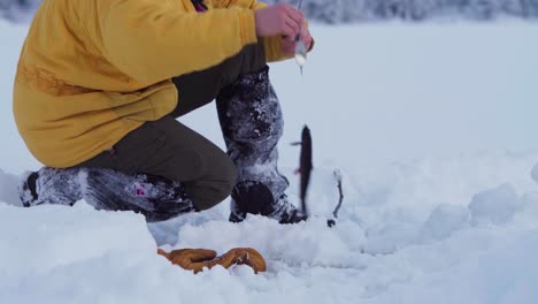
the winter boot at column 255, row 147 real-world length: 45 cm
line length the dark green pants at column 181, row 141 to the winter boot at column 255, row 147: 32 cm
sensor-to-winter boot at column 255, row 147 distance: 356 cm
